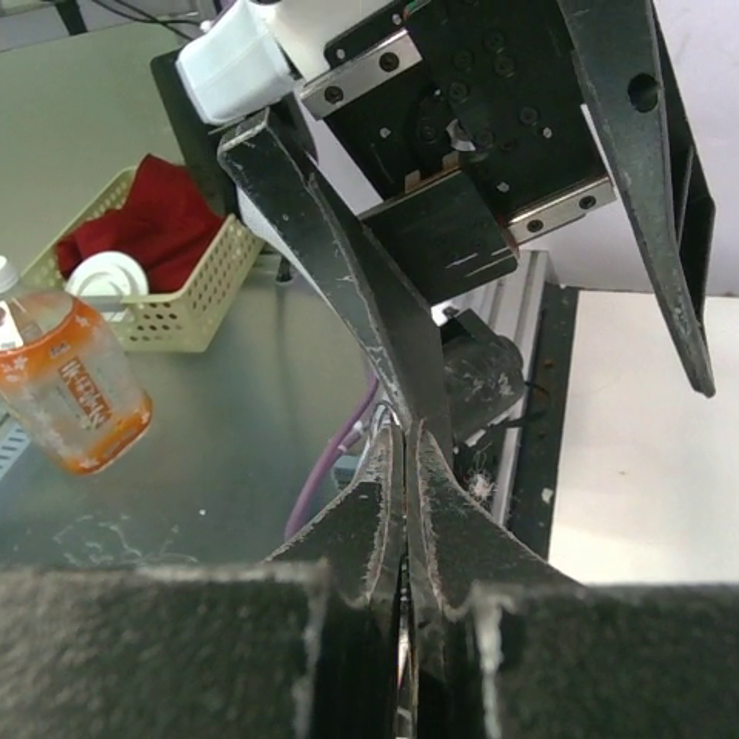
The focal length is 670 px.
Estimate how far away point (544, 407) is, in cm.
59.4
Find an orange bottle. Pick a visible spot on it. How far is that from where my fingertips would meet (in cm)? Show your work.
Where the fingertips would meet: pixel (404, 445), depth ≈ 14.9 cm
Orange bottle: pixel (50, 361), depth ≈ 51.4 cm
Ahead = object depth − fingertip depth = 51.4 − 14.9 = 36.5 cm
Right of the fingertips ≈ -28.0 cm
Down from the fingertips ≈ -2.4 cm
Total distance = √(ahead² + right² + down²) = √(36.5² + (-28.0)² + (-2.4)²) = 46.1 cm
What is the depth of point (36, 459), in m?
0.621
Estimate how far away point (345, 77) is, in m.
0.189
